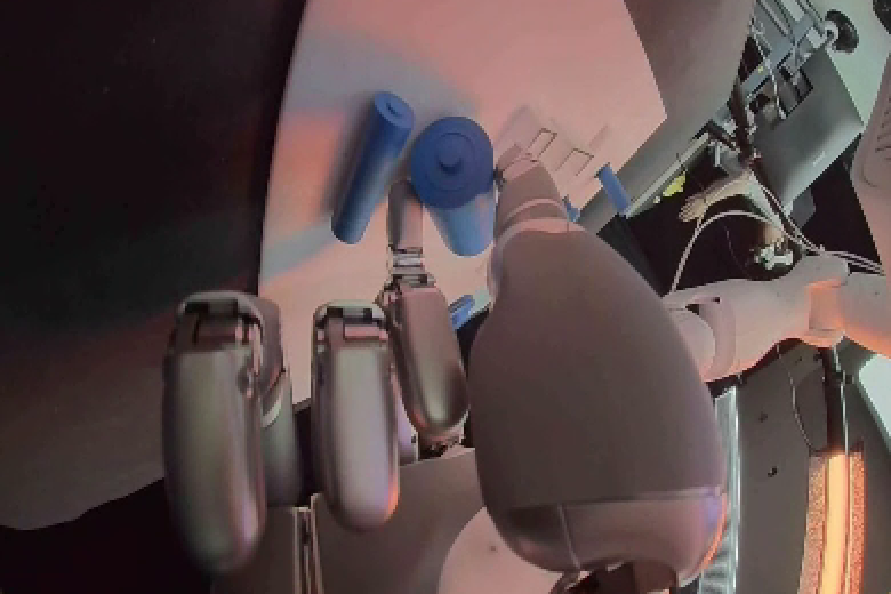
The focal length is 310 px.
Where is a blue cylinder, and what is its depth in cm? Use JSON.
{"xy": [389, 122], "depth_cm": 8.6}
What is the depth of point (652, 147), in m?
0.389
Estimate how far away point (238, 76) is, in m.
0.060
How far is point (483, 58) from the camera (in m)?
0.103
